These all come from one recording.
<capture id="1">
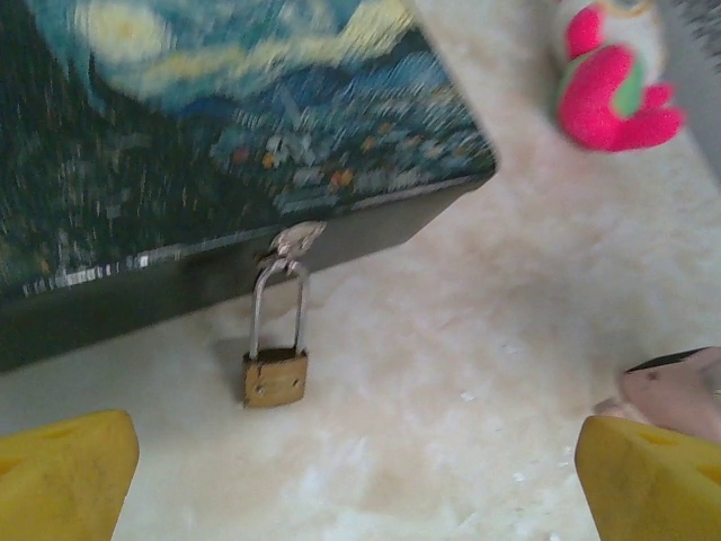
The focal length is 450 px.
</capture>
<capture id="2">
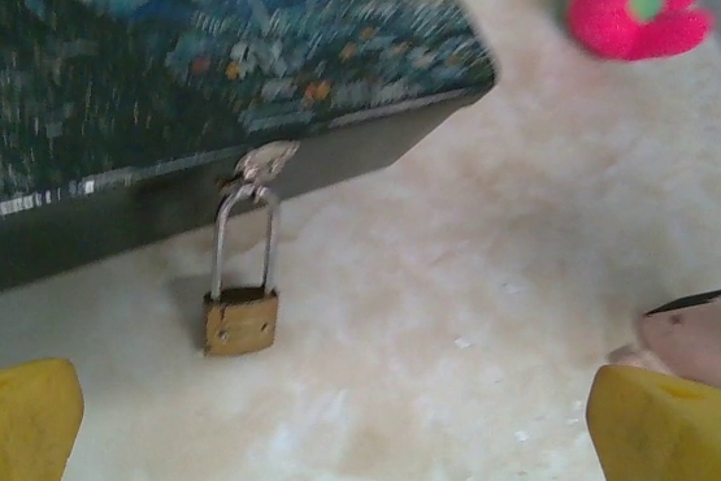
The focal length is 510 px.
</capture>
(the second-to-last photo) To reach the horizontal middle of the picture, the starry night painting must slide right.
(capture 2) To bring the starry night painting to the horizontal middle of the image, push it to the right.
